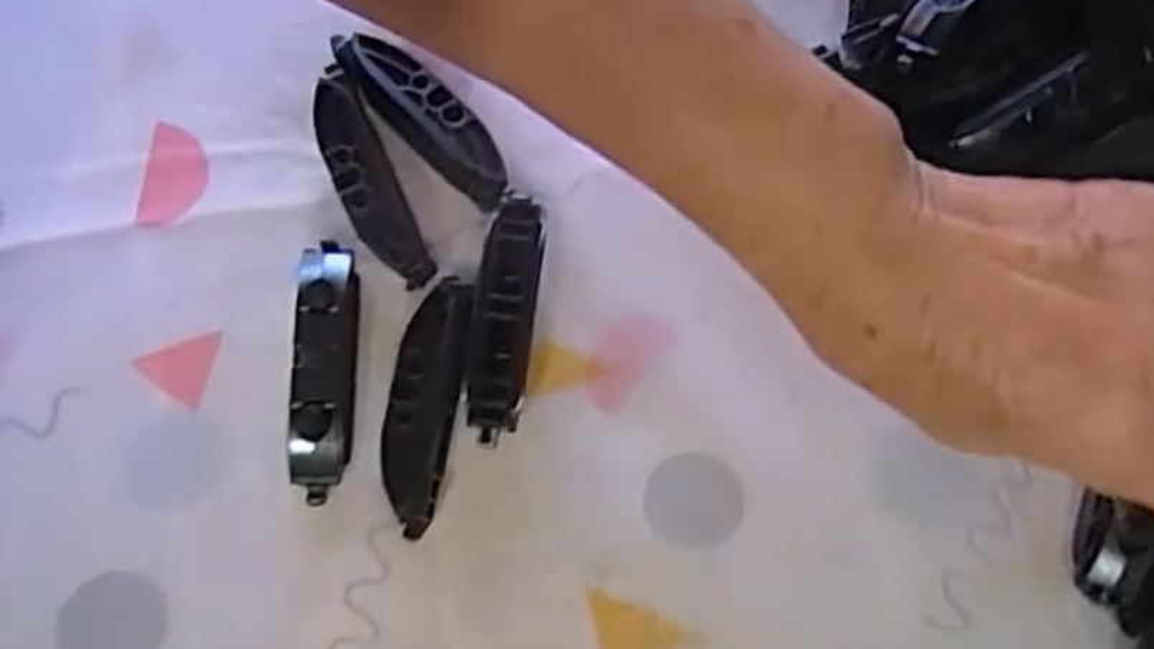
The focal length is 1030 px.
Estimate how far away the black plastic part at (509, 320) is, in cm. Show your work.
Opposite edges: (518, 197), (484, 444)
Actual size ≈ 8.0 cm
Size in the image = sqrt((518 - 484)^2 + (444 - 197)^2) = 249 px
Depth = focal length * actual size / size in the image = 1030 * 8.0 / 249 = 33.1 cm
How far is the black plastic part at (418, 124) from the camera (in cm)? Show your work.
Opposite edges: (335, 35), (500, 200)
Actual size ≈ 7.9 cm
Size in the image = sqrt((500 - 335)^2 + (200 - 35)^2) = 233 px
Depth = focal length * actual size / size in the image = 1030 * 7.9 / 233 = 34.9 cm
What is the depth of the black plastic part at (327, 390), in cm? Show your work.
Opposite edges: (332, 241), (315, 505)
Actual size ≈ 8.3 cm
Size in the image = sqrt((332 - 315)^2 + (505 - 241)^2) = 265 px
Depth = focal length * actual size / size in the image = 1030 * 8.3 / 265 = 32.3 cm
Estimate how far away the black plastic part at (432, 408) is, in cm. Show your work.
Opposite edges: (457, 277), (407, 539)
Actual size ≈ 8.4 cm
Size in the image = sqrt((457 - 407)^2 + (539 - 277)^2) = 267 px
Depth = focal length * actual size / size in the image = 1030 * 8.4 / 267 = 32.4 cm
